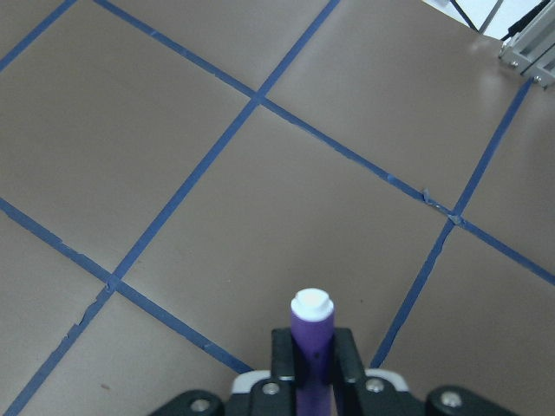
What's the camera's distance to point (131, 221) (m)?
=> 0.389
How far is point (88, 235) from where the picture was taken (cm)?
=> 38.1
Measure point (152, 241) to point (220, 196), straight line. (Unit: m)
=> 0.079
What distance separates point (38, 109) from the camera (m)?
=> 0.413
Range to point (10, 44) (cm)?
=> 43.1
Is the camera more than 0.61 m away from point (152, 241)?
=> no
